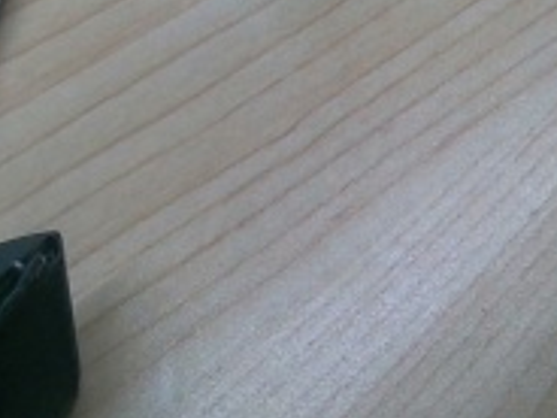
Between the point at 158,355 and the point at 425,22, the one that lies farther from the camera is the point at 425,22.
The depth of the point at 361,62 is 12.1 cm.
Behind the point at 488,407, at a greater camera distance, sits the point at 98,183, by 2.2 cm.
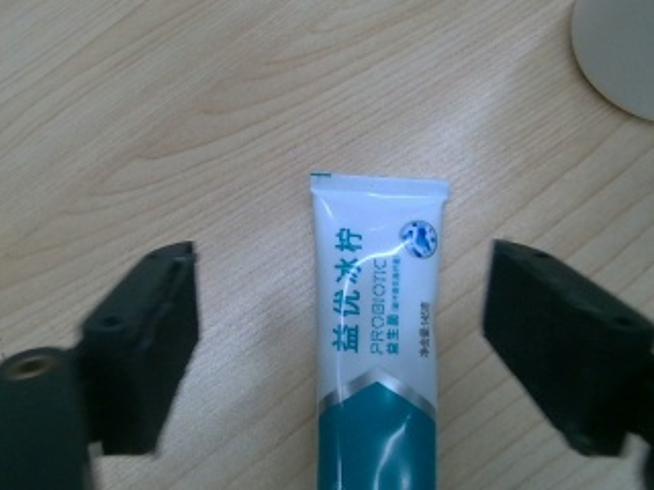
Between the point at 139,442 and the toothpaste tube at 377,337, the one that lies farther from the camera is the toothpaste tube at 377,337.
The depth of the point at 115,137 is 16.8 cm.
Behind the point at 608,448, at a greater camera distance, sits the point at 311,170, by 8.7 cm.
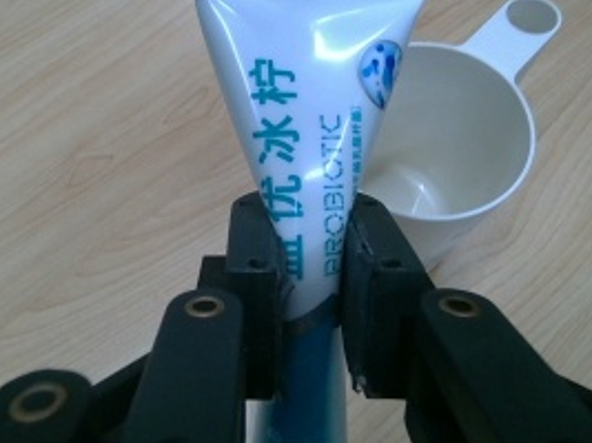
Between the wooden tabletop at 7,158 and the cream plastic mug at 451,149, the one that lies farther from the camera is the wooden tabletop.
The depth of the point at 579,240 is 26.3 cm.
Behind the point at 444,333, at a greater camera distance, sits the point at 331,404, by 2.8 cm.
